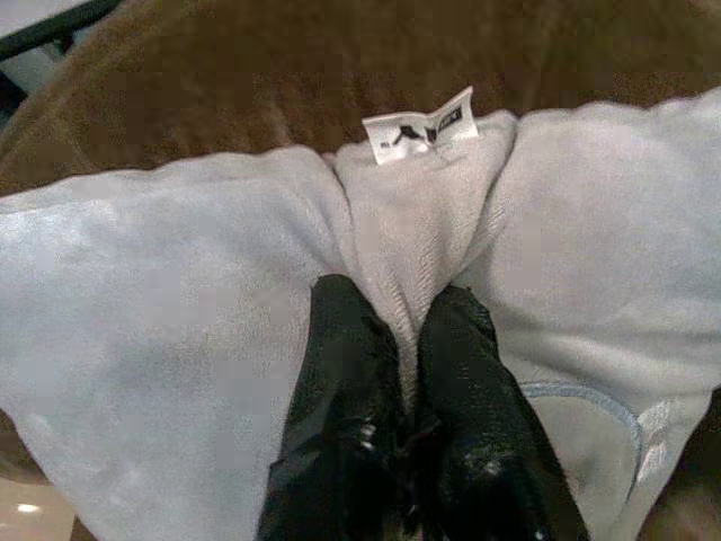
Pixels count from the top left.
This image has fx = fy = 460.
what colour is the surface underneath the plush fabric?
The surface is brown.
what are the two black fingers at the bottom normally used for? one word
Gripping
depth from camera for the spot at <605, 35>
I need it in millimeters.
about 263 millimeters
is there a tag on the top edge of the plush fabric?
Yes, there is.
